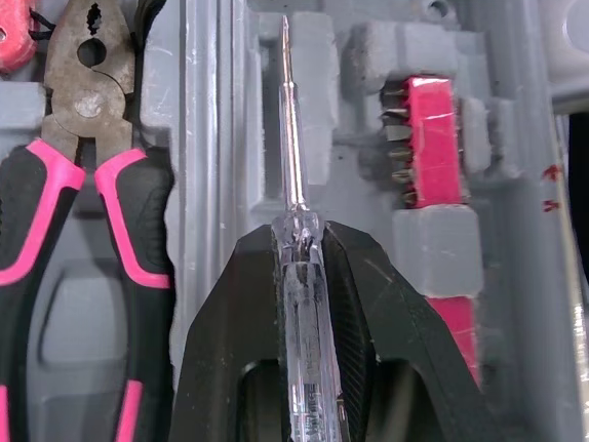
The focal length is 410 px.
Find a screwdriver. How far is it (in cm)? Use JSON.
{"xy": [320, 424], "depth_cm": 7.7}
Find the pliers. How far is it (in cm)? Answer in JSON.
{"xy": [90, 62], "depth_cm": 12.5}
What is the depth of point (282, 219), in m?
0.100
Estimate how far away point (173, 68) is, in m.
0.127
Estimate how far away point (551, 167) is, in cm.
13.9
